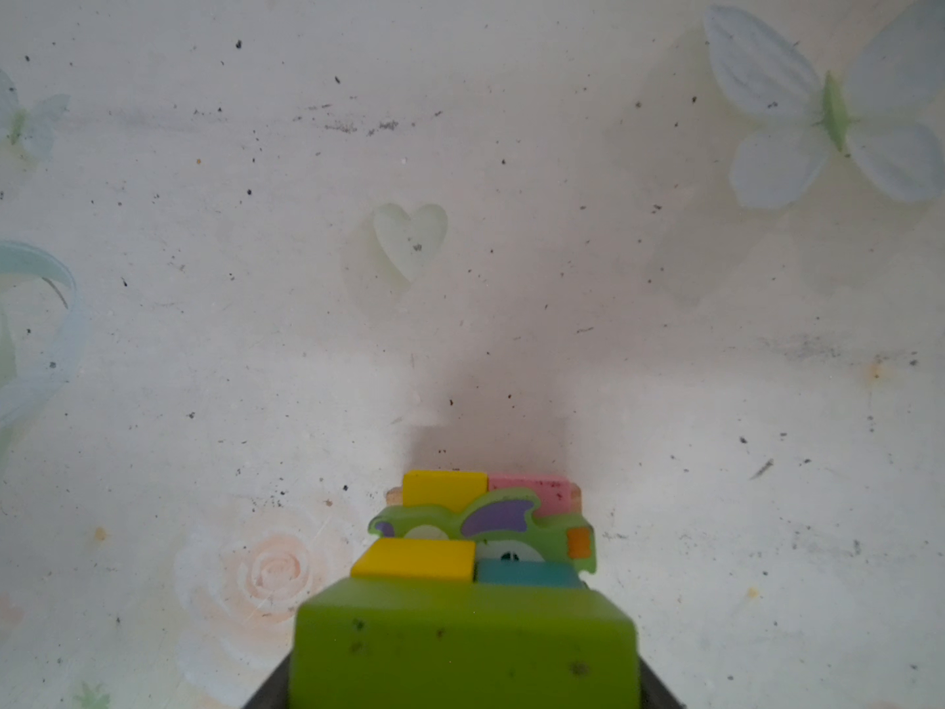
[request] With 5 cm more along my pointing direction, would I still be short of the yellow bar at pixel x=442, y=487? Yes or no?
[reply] Yes
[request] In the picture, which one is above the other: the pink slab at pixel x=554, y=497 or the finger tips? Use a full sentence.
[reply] The pink slab at pixel x=554, y=497 appears above the finger tips in the picture.
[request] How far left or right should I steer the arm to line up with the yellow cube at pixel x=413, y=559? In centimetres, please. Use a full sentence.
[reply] Measured left/right from the fingertips, the yellow cube at pixel x=413, y=559 sits 1.2 cm to the left.
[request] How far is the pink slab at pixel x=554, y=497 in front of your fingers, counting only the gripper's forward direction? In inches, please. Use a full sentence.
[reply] To be level with the pink slab at pixel x=554, y=497, the gripper must still advance 2.4 in.
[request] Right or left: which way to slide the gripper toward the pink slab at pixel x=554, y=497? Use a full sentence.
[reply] In this image, the pink slab at pixel x=554, y=497 sits on the gripper's right.
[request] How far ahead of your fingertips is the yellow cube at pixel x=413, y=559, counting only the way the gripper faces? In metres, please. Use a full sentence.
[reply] The approach depth from the fingertips to the yellow cube at pixel x=413, y=559 is about 0.026 m.
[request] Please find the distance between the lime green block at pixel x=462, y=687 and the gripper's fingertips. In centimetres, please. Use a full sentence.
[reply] Distance from the claw tips to the lime green block at pixel x=462, y=687 is estimated at 2.0 cm.
